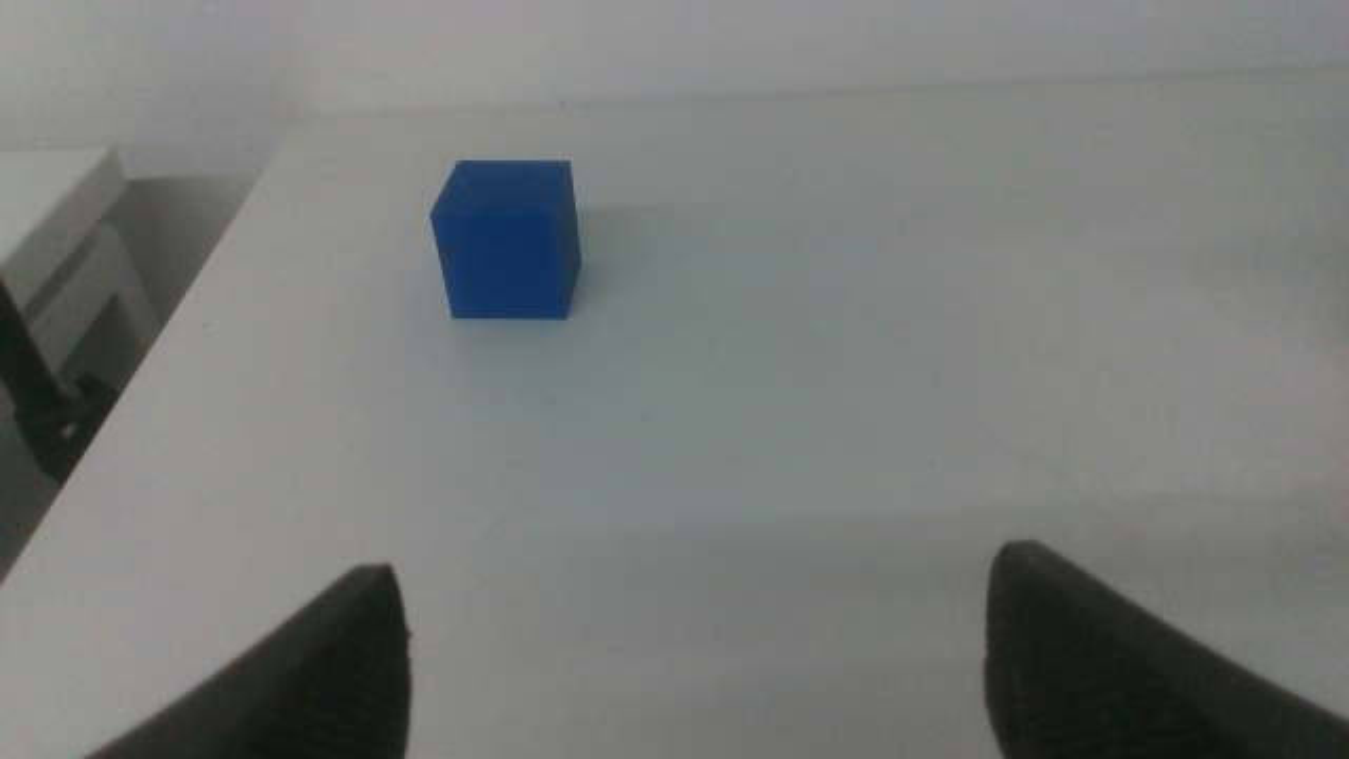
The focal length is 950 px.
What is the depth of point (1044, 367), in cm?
36.1
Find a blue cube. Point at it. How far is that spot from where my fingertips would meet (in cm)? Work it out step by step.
Where the fingertips would meet: at (705, 628), depth ~ 11.9 cm
Blue cube: at (502, 213), depth ~ 36.4 cm
Forward = object depth - fingertip depth = 36.4 - 11.9 = 24.5 cm
Right of the fingertips ~ -6.9 cm
Down from the fingertips ~ -9.4 cm
Distance = sqrt(forward**2 + right**2 + down**2) = sqrt(24.5**2 + (-6.9)**2 + (-9.4)**2) = 27.1 cm
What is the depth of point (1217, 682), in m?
0.082
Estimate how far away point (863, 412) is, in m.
0.345
